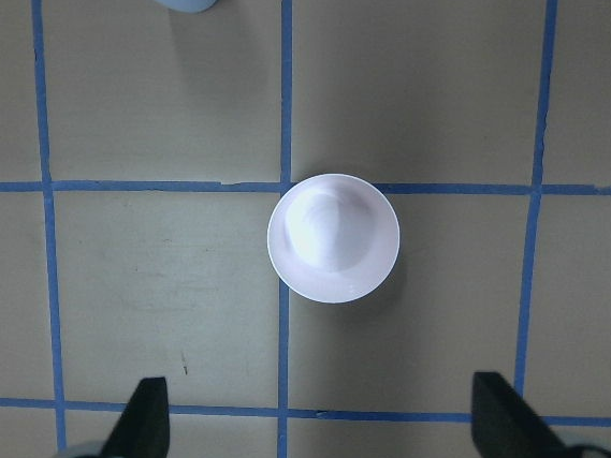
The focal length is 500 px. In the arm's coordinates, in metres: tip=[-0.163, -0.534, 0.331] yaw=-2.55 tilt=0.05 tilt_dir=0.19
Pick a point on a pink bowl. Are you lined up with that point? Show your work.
Pink bowl: at (334, 238)
Going straight down, the gripper lands at: (309, 233)
Offset right in the image ≈ 0.025 m
Offset up in the image ≈ -0.006 m
Image right, in the arm's axes = (cos(yaw), sin(yaw)) = (cos(-2.55), sin(-2.55)) = (-0.830, -0.558)
Image up, in the arm's axes = (-sin(yaw), cos(yaw)) = (0.558, -0.830)
Move = offset right × image right + offset up × image up = 0.025 × (-0.830, -0.558) + (-0.006) × (0.558, -0.830) = (-0.024, -0.009) m
New position = tip + move = (-0.163, -0.534) + (-0.024, -0.009) = (-0.187, -0.543) m
Length of the move = √((-0.024)² + (-0.009)²) = 0.026 m
Lined up (within 0.02 m)? 0.026 ≥ 0.02, so no
